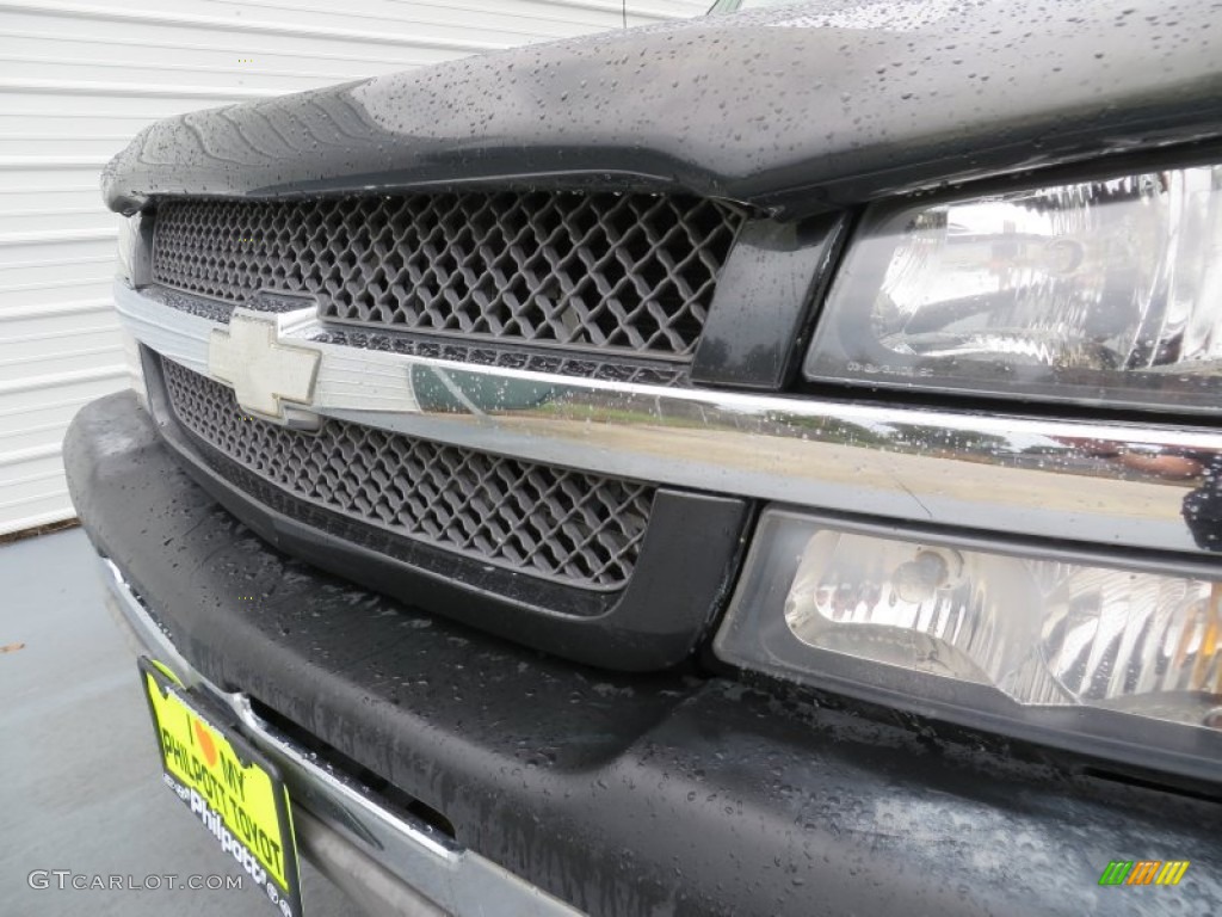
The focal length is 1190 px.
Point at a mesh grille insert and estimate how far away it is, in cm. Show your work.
Location: (466, 260)
Endpoints: (153, 246), (715, 275)
Apparent size = √((715 − 153)² + (275 − 246)²) = 563 px
Physical size ≈ 63.2 cm
Depth = focal length × physical size ÷ apparent size = 1190 × 63.2 ÷ 563 = 133.6 cm
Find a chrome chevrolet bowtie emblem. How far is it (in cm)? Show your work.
Location: (265, 364)
Endpoints: (232, 318), (309, 424)
Apparent size = √((309 − 232)² + (424 − 318)²) = 131 px
Physical size ≈ 16.2 cm
Depth = focal length × physical size ÷ apparent size = 1190 × 16.2 ÷ 131 = 147.2 cm
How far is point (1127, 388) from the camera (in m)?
0.975
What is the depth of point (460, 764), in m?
1.176
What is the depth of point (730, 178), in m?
1.058
